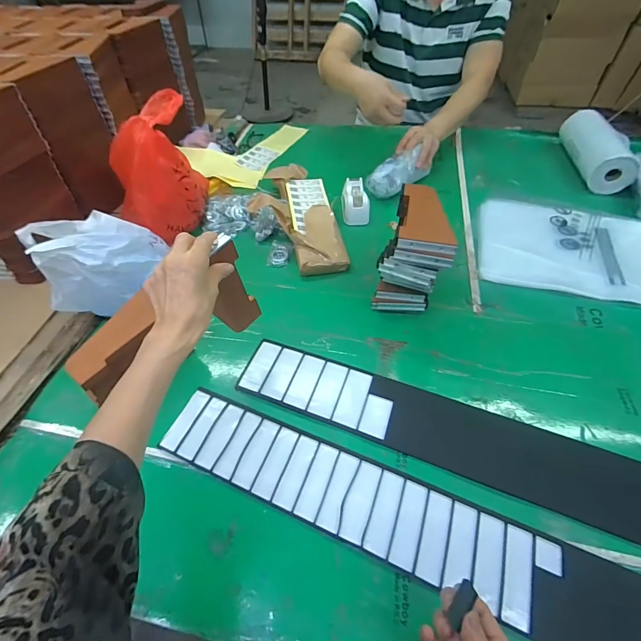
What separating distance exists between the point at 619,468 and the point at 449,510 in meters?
0.24

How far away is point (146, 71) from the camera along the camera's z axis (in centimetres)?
84.6

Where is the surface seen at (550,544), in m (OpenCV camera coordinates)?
(0.248, 0.241, 0.424)

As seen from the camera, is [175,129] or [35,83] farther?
[175,129]

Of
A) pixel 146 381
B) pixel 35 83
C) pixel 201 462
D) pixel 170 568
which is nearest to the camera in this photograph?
pixel 146 381

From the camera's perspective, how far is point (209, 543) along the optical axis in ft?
1.38

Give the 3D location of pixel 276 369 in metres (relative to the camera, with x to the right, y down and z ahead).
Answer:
(-0.070, 0.074, 0.558)

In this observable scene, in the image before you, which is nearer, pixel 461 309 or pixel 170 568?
pixel 170 568

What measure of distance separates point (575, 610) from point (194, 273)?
0.50 metres

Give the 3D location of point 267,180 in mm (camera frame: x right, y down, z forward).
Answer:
(-138, -360, 892)

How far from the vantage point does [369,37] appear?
3.351 ft

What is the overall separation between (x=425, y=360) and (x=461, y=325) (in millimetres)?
110

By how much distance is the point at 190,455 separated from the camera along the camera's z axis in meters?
0.47

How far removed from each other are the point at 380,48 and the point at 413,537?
1215 mm

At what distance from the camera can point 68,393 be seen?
1.714 feet

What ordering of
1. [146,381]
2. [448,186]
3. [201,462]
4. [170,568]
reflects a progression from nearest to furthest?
[146,381] < [170,568] < [201,462] < [448,186]

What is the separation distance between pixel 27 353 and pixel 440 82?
4.109ft

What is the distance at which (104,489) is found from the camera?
9.57 inches

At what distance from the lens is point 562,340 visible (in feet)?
1.98

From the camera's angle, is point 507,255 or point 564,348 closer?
point 564,348

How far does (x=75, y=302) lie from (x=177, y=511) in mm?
373

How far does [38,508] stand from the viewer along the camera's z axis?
0.720 feet

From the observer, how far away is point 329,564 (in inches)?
16.09
